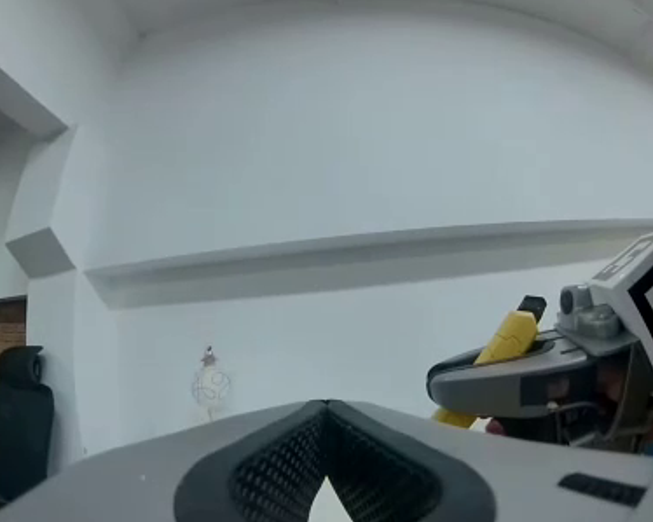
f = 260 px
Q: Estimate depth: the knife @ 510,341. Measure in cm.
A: Roughly 16.0 centimeters.
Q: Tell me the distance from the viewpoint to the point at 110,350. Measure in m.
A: It's roughly 0.919 meters from the lens.
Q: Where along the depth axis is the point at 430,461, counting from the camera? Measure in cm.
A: Close to 5.7 centimeters.
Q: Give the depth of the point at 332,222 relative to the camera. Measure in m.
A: Looks like 0.811 meters.
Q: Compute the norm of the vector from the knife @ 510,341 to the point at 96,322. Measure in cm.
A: I'd say 132.2 centimeters.
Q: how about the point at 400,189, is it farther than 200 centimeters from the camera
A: Nope
